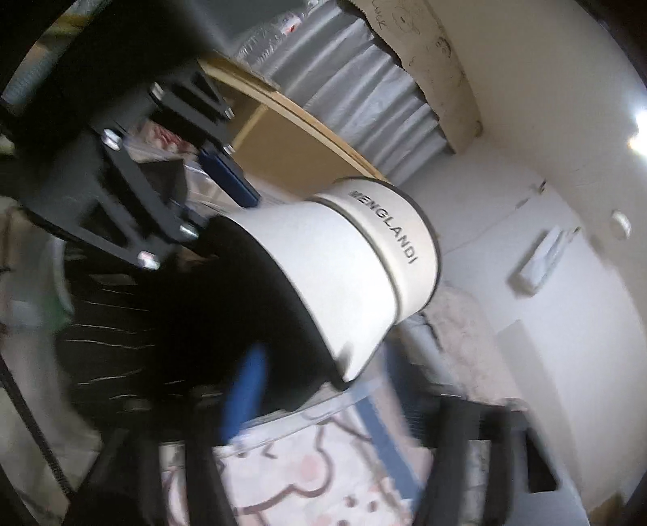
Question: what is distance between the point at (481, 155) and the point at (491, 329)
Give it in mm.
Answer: Around 906 mm

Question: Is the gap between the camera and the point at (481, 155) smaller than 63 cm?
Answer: No

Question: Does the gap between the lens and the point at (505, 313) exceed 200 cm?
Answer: No

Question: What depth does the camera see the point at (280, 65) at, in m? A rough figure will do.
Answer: Around 0.55 m

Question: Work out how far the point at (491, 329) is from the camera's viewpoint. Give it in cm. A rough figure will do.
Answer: Around 84 cm

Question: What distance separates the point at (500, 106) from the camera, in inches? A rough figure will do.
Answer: Around 27 in

